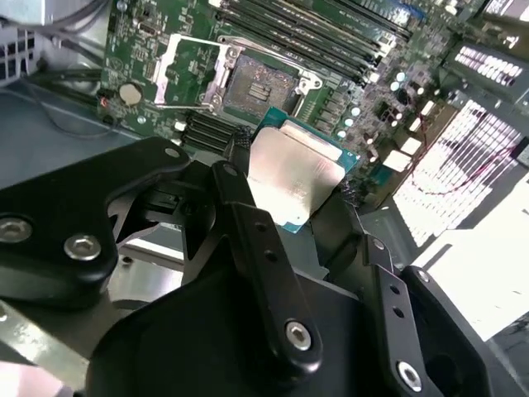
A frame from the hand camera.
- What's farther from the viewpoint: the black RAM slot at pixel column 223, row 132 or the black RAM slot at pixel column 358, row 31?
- the black RAM slot at pixel column 223, row 132
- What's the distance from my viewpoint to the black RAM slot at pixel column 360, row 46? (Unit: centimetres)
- about 28.5cm
